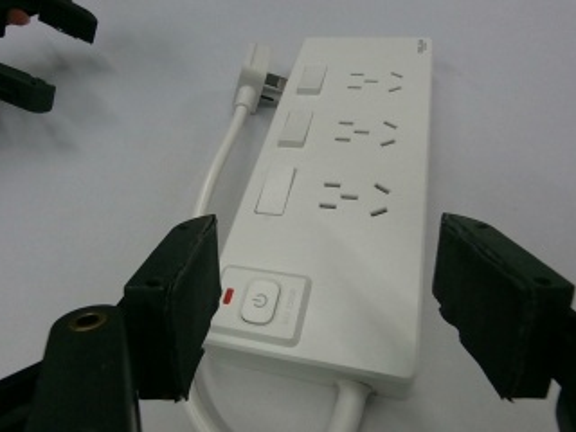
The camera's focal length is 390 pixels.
[request] How far off is the surface at (386, 245) from whoever took this picture?
[reply] 164 millimeters
[request] please estimate depth for the surface at (411, 389)
[reply] 141 millimeters
[request] Where along the depth axis is the surface at (290, 44), counting from the camera?
[reply] 312 millimeters
[request] camera to the surface at (530, 166) distance pls
[reply] 208 millimeters
[request] Now determine: the surface at (116, 150) or the surface at (504, 326), which is farther from the camera?
[reply] The surface at (116, 150)
[request] Let me check the distance from the surface at (411, 389) to the surface at (386, 245).
[reply] 56 millimeters
[request] What's the distance to the surface at (366, 171) from the camera position?
[reply] 189 millimeters
[request] Estimate the real-world distance between the surface at (504, 326) and the surface at (366, 171).
[reply] 123 millimeters
